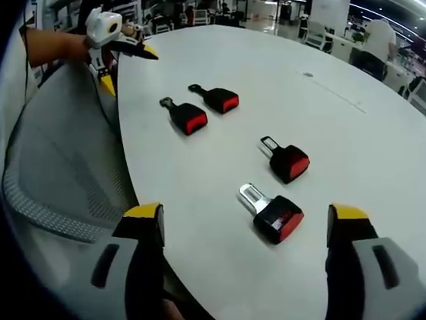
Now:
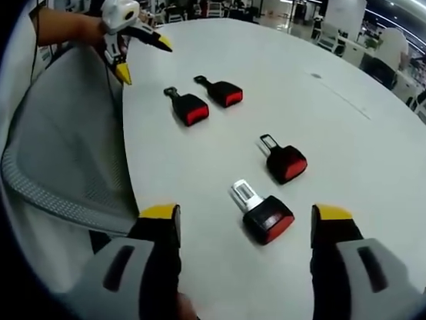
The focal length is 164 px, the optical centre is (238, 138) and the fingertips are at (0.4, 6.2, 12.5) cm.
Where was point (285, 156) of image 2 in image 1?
[287, 156]
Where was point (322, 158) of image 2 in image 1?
[322, 155]
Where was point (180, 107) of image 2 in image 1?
[178, 116]
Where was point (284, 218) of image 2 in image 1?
[294, 216]
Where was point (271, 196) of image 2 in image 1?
[279, 196]
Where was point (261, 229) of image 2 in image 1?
[273, 229]
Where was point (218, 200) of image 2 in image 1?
[225, 204]
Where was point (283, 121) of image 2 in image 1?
[280, 121]
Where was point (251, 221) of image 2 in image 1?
[263, 222]
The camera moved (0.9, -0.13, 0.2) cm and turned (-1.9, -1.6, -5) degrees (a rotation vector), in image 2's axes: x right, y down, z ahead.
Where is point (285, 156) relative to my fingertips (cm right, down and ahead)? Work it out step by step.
Match in image 1: (287, 156)
Lens distortion: small
Without the rotation = (287, 156) rotated by (1.9, 1.6, 5) degrees = (290, 155)
Parallax in x = 290 - 285 = 5 px, too small to triangulate
Depth ≈ 23.4 cm
Right of the camera ≈ 7.0 cm
Down from the camera ≈ 2.6 cm
From the fingertips = (right, down, depth) - fingertips = (7.0, 2.6, 23.4) - (0.4, 6.2, 12.5) = (6.6, -3.6, 10.9) cm
Is that point where the fingertips would close? no
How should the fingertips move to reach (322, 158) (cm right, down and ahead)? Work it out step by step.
Match in image 1: (322, 155)
Lens distortion: too large to triangulate
Depth ≈ 27.6 cm
Right of the camera ≈ 15.8 cm
Down from the camera ≈ 3.7 cm
From the fingertips = (right, down, depth) - fingertips = (15.8, 3.7, 27.6) - (0.4, 6.2, 12.5) = (15.4, -2.5, 15.1) cm
Is that point where the fingertips would close? no
